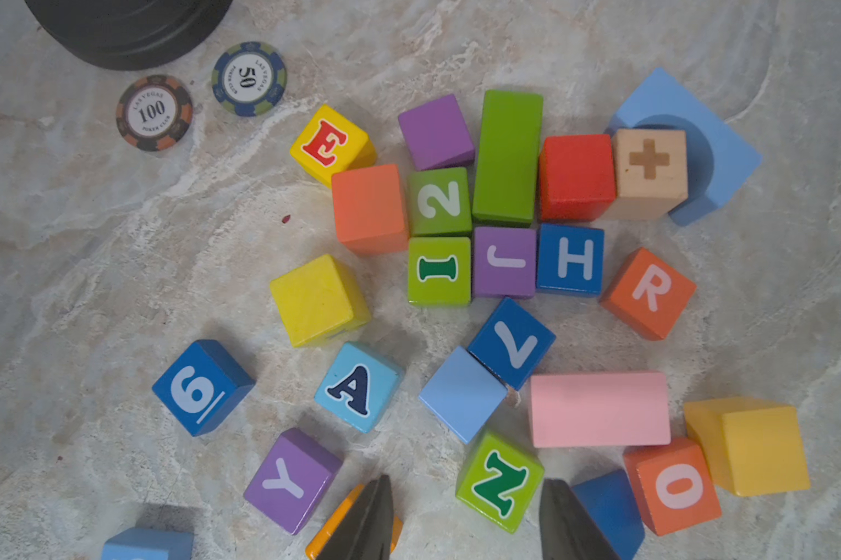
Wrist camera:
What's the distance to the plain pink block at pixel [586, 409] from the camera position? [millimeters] The distance from the camera to the plain pink block at pixel [586, 409] is 166 millimeters.
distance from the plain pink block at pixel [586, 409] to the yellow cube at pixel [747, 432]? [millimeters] The yellow cube at pixel [747, 432] lies at a distance from the plain pink block at pixel [586, 409] of about 63 millimeters.
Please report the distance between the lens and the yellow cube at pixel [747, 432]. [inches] Along the camera's viewing axis, the yellow cube at pixel [747, 432] is 5.9 inches out.
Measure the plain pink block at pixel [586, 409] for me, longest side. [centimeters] The longest measurement of the plain pink block at pixel [586, 409] is around 6.1 centimeters.
